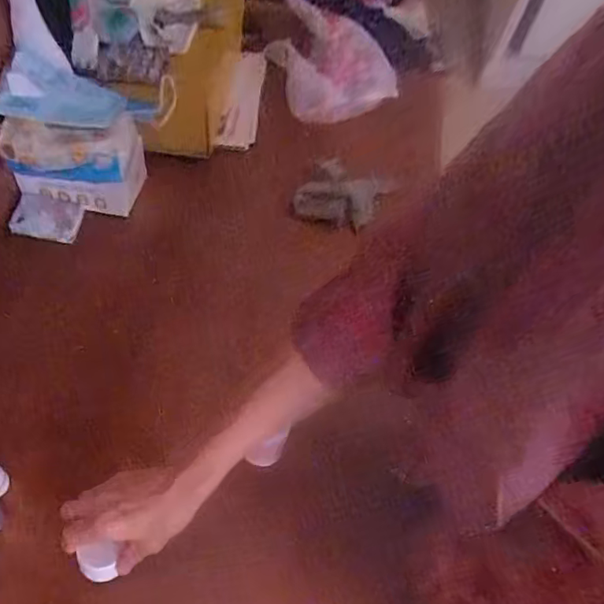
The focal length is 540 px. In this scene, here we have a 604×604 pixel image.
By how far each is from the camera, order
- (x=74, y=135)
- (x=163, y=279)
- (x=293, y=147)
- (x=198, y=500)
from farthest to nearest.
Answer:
(x=293, y=147) > (x=163, y=279) > (x=74, y=135) > (x=198, y=500)

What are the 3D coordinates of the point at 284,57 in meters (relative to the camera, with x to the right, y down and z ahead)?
(-0.044, -0.365, 0.942)

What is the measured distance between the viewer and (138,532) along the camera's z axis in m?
0.40

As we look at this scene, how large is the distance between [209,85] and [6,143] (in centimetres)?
32.0

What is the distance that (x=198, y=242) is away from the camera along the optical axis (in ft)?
2.51

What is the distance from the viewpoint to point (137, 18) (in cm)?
79.4

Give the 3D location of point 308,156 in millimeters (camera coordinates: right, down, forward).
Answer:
(-4, -206, 884)

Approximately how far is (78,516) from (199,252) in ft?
1.44

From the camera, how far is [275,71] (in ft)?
2.95

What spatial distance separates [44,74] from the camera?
2.254 ft

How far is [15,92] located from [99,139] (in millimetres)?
111

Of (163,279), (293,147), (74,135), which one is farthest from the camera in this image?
(293,147)

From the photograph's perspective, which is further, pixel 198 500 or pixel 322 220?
pixel 322 220

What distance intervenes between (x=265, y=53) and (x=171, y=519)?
78.5 centimetres

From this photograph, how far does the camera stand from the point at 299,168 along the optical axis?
86.1 cm

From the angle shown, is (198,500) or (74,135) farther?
(74,135)

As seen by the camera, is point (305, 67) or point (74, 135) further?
point (305, 67)

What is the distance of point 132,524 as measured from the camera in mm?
400

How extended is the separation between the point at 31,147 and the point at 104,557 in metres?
0.48

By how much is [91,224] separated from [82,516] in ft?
1.46

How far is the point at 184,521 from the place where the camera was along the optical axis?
0.41 m

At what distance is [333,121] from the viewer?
36.11 inches

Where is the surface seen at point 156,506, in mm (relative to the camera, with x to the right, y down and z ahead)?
(-120, 168, 406)
